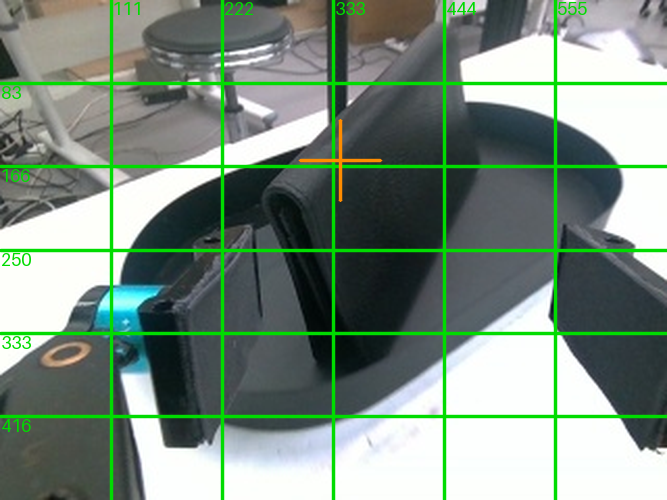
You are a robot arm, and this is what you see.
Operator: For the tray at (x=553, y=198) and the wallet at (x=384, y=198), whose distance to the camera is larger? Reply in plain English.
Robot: The more distant is the tray.
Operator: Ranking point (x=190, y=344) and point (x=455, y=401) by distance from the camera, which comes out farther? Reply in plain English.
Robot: Farther: point (x=455, y=401)
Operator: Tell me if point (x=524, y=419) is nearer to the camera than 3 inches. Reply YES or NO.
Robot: NO
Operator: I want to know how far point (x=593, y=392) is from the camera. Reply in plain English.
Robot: 7.4 inches, roughly.
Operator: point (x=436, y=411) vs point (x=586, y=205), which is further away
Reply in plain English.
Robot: Point (x=586, y=205), I'd say.
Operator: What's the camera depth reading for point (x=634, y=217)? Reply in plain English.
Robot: 10.8 inches, roughly.
